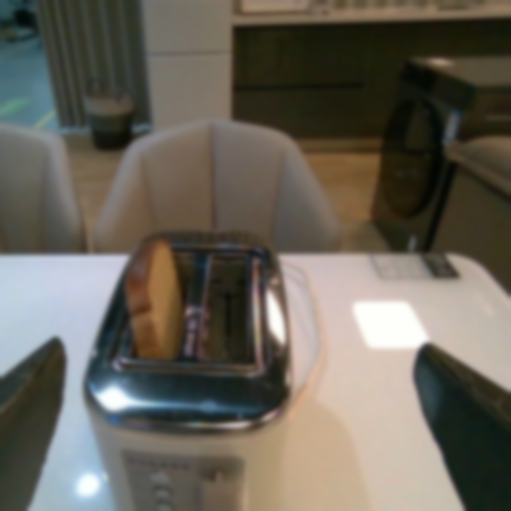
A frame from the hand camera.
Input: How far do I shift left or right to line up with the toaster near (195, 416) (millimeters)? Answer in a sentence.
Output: For the fingers to line up with the toaster near (195, 416), the hand should shift 14 millimeters to the left.
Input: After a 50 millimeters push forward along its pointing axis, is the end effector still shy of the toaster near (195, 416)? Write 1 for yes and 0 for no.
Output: 1
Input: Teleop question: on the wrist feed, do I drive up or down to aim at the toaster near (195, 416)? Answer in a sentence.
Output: As shown by the wrist cam, the gripper reaches the toaster near (195, 416) in aim by moving down.
